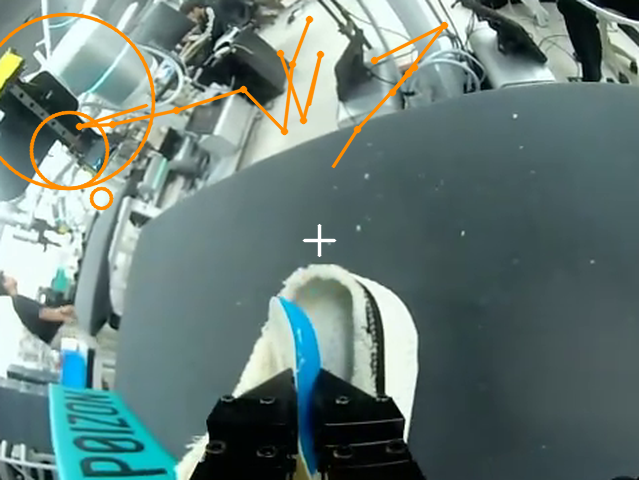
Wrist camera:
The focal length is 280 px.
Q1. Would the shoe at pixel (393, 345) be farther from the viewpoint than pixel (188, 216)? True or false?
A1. false

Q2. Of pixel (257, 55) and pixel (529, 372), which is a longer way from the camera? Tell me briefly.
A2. Pixel (257, 55) is deeper.

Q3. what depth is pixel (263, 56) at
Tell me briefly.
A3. I'd say 1.773 m.

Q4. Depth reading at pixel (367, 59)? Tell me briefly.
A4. Maybe 0.968 m.

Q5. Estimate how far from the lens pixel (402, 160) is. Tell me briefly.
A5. Depth: 0.199 m.

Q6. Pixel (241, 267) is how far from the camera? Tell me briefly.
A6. Depth: 0.267 m.

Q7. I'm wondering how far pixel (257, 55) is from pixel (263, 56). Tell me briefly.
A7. They're about 0.055 m apart.

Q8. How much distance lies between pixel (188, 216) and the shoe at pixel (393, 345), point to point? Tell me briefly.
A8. Best guess: 0.371 m.

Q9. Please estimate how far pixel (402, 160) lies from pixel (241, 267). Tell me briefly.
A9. Roughly 0.175 m.

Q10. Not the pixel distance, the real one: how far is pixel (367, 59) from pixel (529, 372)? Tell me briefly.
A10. That's roughly 1.179 m.

